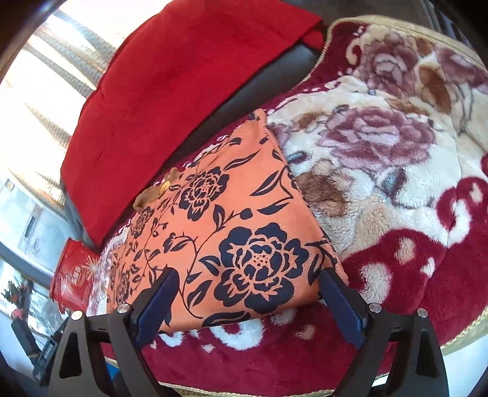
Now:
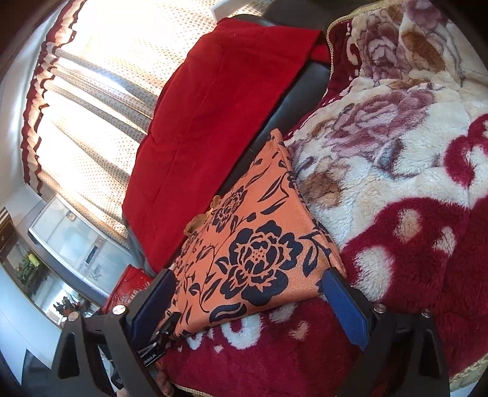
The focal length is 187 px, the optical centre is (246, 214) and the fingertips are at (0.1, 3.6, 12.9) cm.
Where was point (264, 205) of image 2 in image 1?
[260, 201]
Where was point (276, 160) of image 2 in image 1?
[268, 149]
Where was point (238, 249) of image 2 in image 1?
[232, 250]
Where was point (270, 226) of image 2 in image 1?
[273, 229]
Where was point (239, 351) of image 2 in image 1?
[239, 351]
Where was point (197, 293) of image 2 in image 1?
[177, 294]
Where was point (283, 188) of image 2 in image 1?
[284, 186]
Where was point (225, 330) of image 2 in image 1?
[215, 331]
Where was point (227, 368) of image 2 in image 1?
[224, 366]
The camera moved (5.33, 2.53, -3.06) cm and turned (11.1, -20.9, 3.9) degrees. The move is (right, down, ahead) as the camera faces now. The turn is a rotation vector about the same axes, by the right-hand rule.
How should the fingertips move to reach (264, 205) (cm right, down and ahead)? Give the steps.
Match in image 1: (260, 201)
Lens distortion: small
Without the rotation = (260, 201) rotated by (-11.1, 20.9, -3.9) degrees = (335, 235)
Shift in x = 335 - 264 = 71 px
Pixels from centre = 335 - 246 = 89 px
Depth = (focal length * move right - pixels from centre * move ahead) / shift = (187 * 5.33 - 89 * (-3.06)) / 71 = (996.71 - (-272.34)) / 71 = 1269.05 / 71 = 17.9 cm
Right of the camera = (x - centre x) * depth / focal length = (264 - 246) * 17.9 / 187 = 1.7 cm
Down from the camera = (y - centre y) * depth / focal length = (205 - 214) * 17.9 / 187 = -0.9 cm
From the fingertips = (right, down, depth) - fingertips = (1.7, -0.9, 17.9) - (0.1, 3.6, 12.9) = (1.6, -4.5, 5.0) cm
If I closed now, would that point be between the fingertips? no
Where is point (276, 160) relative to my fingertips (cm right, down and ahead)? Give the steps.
Match in image 1: (268, 149)
Lens distortion: small
Without the rotation = (268, 149) rotated by (-11.1, 20.9, -3.9) degrees = (337, 179)
Shift in x = 337 - 276 = 61 px
Pixels from centre = 337 - 246 = 91 px
Depth = (focal length * move right - pixels from centre * move ahead) / shift = (187 * 5.33 - 91 * (-3.06)) / 61 = (996.71 - (-278.46)) / 61 = 1275.17 / 61 = 20.9 cm
Right of the camera ≈ 3.5 cm
Down from the camera ≈ -6.2 cm
From the fingertips = (right, down, depth) - fingertips = (3.5, -6.2, 20.9) - (0.1, 3.6, 12.9) = (3.4, -9.8, 8.0) cm
If I closed now, would that point be between the fingertips? no
